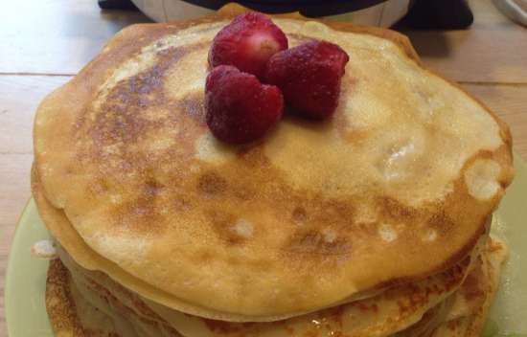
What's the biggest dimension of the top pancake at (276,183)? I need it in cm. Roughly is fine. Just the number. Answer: 20
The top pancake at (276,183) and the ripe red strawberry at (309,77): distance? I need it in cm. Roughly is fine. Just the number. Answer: 5
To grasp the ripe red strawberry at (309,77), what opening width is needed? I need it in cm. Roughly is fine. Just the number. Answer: 3
